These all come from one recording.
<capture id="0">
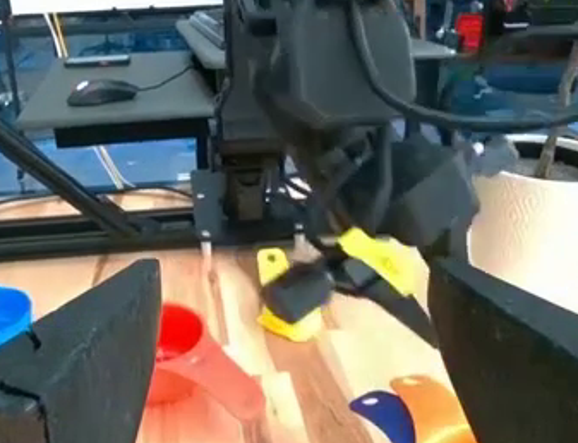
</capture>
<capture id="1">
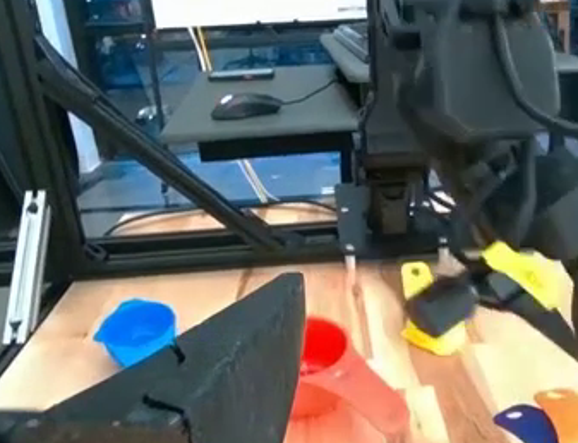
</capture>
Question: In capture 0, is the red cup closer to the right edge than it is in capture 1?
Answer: no

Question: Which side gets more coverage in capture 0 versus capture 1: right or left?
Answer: right

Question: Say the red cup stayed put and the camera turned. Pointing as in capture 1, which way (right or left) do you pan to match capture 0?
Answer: right

